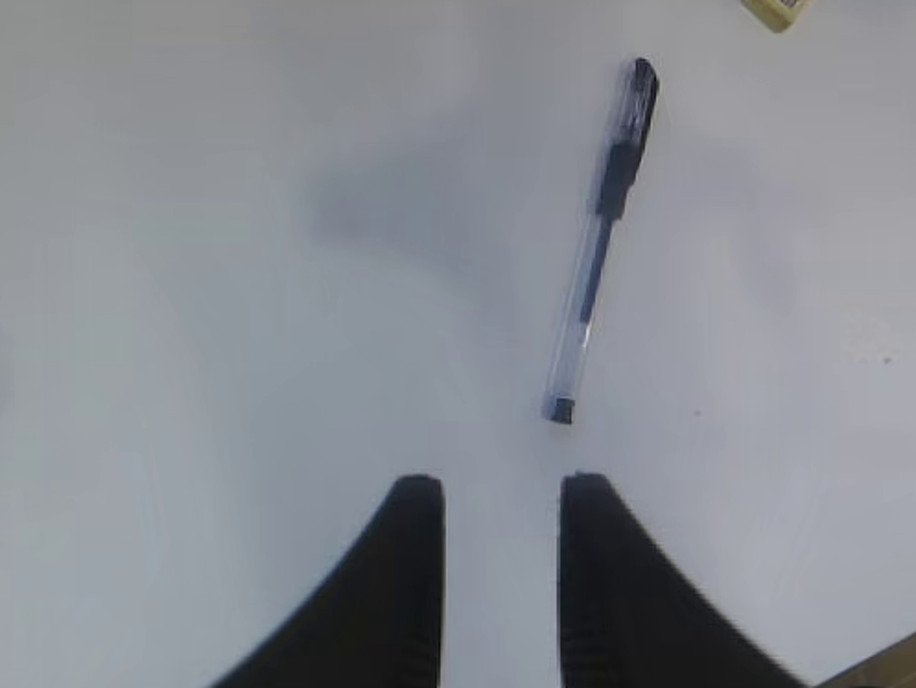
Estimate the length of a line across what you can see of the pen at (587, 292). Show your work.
Physical size ~ 14.7 cm
Edge pixels: (553, 421), (648, 63)
Size in the image = sqrt((648 - 553)**2 + (421 - 63)**2) = 370 px
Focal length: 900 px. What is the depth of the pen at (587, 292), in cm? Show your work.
Depth = focal length * physical size / size in the image = 900 * 14.7 / 370 = 35.8 cm
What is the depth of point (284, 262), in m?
0.315
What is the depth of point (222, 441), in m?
0.300
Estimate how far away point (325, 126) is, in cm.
32.7
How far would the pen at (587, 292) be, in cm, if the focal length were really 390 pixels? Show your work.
Depth = focal length * physical size / size in the image = 390 * 14.7 / 370 = 15.5 cm
